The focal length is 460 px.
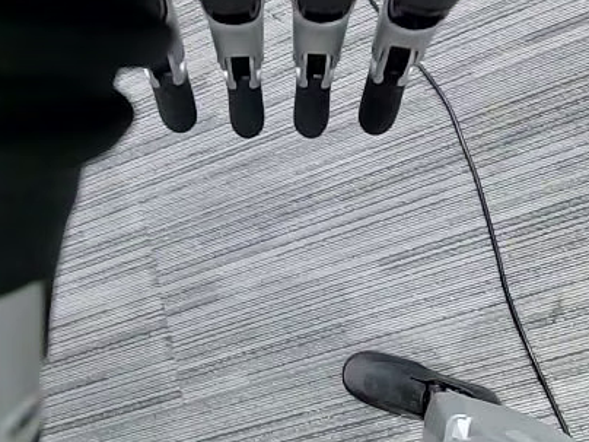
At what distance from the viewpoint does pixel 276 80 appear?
2.127 ft

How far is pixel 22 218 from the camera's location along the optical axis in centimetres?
6.2

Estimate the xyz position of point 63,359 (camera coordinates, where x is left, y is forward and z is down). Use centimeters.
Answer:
(33.6, 65.9, 20.1)

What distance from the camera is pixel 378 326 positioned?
583 millimetres

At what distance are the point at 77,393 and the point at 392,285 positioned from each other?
0.466 metres

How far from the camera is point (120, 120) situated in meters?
0.067

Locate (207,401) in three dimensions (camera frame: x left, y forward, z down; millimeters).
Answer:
(115, 610, 239)

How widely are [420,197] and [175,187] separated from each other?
1.109 feet

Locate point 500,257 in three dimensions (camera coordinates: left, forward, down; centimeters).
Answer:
(-24.8, 56.9, 4.4)

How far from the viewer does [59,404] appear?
0.652 meters

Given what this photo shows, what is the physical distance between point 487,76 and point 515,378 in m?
0.370

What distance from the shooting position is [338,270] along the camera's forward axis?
1.965ft

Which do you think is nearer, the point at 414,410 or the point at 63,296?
the point at 414,410

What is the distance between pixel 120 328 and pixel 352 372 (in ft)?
1.081

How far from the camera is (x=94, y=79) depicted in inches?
2.40

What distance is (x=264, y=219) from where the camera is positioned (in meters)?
0.624

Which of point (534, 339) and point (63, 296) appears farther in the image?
point (63, 296)

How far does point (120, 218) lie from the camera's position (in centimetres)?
66.9

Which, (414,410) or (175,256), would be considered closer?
(414,410)

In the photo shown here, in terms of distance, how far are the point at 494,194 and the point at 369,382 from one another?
10.78 inches

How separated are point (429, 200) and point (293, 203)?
17.4 centimetres
